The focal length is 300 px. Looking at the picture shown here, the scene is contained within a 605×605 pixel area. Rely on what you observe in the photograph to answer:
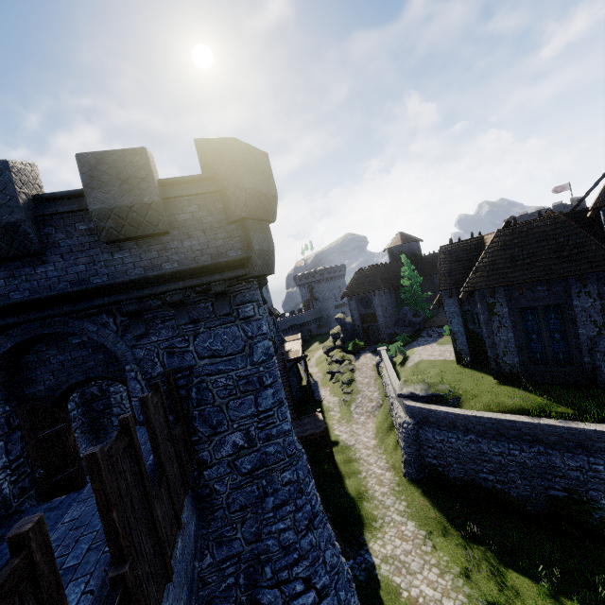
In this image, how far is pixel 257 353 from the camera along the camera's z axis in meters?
7.97

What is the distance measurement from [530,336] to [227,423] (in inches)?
699

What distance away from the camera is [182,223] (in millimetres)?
7113

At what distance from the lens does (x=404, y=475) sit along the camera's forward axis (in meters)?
18.7

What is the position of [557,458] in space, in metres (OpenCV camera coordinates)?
(11.05, 6.78, 13.12)

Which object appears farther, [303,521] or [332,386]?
[332,386]

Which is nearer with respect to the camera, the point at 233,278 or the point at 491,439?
the point at 233,278

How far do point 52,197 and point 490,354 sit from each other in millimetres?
21684

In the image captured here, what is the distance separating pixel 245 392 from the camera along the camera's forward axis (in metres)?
7.87

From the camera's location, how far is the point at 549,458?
43.7ft

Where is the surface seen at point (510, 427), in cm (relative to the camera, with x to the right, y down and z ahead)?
(1005, 604, 1458)

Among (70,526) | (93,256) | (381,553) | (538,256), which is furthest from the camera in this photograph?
(538,256)

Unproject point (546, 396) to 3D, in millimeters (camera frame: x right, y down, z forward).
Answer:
(12647, 4868, 15656)

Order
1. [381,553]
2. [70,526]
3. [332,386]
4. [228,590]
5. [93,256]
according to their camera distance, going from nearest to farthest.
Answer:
[70,526]
[93,256]
[228,590]
[381,553]
[332,386]

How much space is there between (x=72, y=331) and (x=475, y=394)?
19.5 m

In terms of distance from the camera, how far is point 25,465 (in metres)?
7.26

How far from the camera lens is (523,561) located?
1260 centimetres

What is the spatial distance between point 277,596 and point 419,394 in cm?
1373

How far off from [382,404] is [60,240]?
27.1m

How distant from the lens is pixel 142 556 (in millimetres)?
3324

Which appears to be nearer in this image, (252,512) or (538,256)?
(252,512)

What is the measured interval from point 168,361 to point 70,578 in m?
4.71

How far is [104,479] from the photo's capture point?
2.86 m
